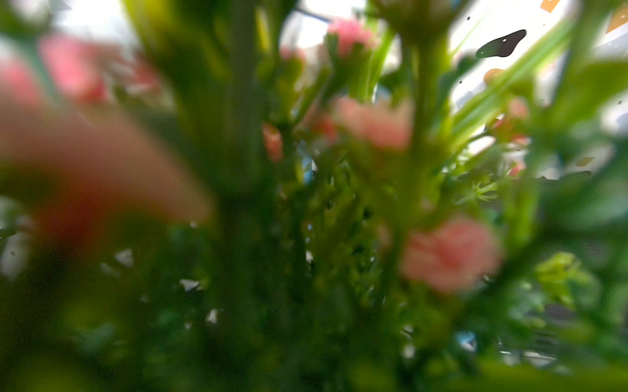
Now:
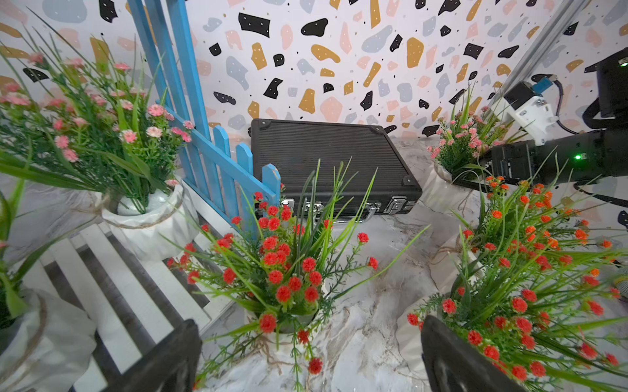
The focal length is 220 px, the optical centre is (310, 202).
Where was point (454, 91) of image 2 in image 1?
out of view
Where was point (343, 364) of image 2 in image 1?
out of view
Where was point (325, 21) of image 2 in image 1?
[520, 37]
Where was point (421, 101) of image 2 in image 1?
out of view
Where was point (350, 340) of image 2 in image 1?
out of view
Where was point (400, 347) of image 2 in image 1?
out of view
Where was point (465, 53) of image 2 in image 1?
out of view
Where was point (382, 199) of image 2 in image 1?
out of view
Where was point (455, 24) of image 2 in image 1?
out of view
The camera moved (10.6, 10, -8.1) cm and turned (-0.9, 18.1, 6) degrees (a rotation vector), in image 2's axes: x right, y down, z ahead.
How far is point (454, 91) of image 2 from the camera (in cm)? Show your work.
Same point in image 1: out of view, so can't triangulate
Depth by eye ≈ 56.6 cm
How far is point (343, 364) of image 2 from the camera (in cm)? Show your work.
Same point in image 1: out of view, so can't triangulate
Depth by eye ≈ 25.7 cm
